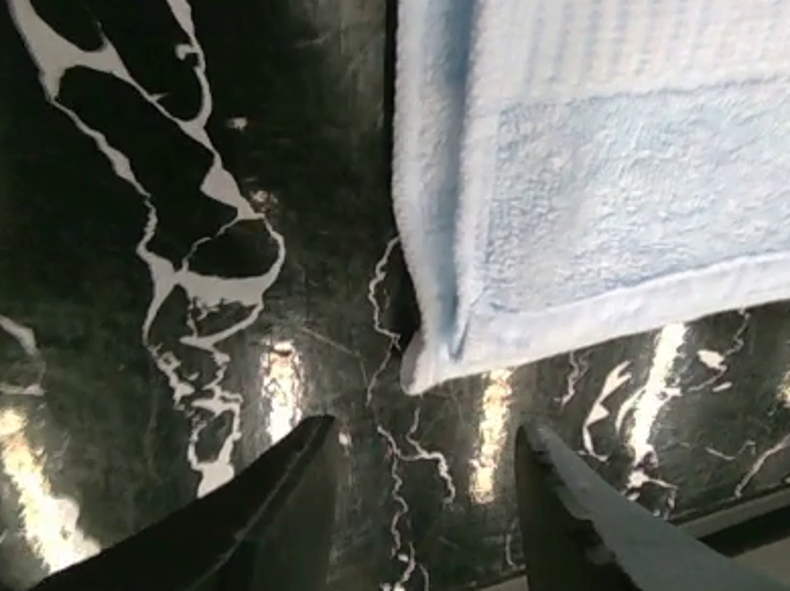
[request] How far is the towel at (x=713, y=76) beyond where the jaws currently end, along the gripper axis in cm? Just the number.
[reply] 6
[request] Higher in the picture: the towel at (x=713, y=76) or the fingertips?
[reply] the towel at (x=713, y=76)
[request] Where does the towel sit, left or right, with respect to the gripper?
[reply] right
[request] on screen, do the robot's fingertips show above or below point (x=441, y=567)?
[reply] above
